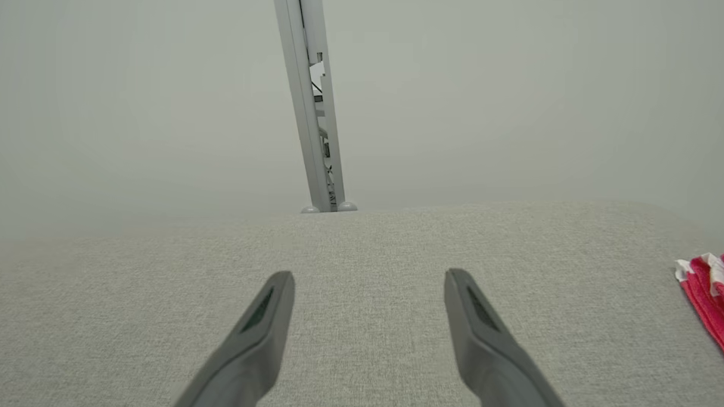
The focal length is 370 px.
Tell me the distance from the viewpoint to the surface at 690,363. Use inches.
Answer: 8.2in
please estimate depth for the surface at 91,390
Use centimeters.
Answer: 21.4cm
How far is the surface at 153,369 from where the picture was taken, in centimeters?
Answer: 22.6cm
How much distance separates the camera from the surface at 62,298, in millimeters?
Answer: 299mm
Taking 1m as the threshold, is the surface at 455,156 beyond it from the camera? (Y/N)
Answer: N
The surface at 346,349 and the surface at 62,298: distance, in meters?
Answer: 0.247m
